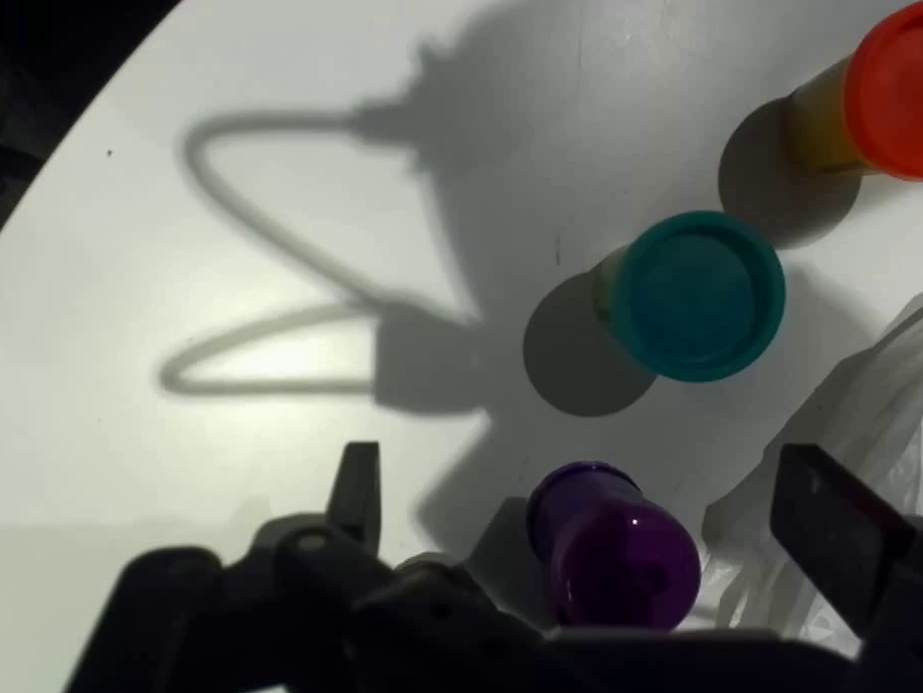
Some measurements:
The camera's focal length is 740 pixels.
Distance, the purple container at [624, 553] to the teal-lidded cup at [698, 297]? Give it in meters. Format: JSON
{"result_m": 0.080}
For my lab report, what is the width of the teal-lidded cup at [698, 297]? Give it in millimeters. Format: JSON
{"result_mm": 51}
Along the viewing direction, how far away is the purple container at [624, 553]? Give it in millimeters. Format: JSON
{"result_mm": 221}
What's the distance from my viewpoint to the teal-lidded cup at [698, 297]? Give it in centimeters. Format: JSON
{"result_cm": 22.1}
